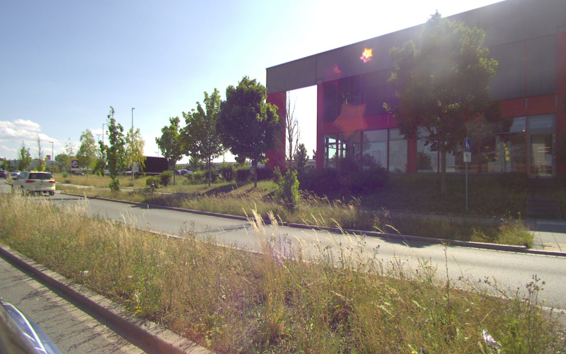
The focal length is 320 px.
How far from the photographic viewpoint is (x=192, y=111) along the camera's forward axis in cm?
2564

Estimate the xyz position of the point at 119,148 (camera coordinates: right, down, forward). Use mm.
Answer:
(-11291, -1911, 21687)

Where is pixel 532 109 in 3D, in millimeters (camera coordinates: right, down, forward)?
(14734, -3852, 18607)

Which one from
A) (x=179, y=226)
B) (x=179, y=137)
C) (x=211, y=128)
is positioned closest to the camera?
(x=179, y=226)

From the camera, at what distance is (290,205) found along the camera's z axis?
1245cm

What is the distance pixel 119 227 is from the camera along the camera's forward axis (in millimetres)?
8495

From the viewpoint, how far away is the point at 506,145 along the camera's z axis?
65.9 ft

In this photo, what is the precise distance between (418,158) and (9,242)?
76.7 ft

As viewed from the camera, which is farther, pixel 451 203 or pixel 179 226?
pixel 451 203

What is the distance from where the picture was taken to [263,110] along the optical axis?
21.9m

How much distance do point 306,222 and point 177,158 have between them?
21867 millimetres

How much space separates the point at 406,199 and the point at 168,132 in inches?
838

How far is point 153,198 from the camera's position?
1759cm

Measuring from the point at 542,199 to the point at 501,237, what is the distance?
23.4 ft

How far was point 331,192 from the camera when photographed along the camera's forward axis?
19.6m

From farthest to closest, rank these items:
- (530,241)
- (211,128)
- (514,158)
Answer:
(211,128) > (514,158) > (530,241)

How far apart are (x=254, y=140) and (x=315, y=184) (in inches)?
233

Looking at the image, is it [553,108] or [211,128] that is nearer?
[553,108]

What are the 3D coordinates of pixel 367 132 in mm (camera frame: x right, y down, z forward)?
(6865, -3554, 25696)

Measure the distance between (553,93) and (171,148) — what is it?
91.6 feet

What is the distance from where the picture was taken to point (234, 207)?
13.2m

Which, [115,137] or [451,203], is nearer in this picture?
[451,203]

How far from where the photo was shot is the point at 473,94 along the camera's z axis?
53.8 ft
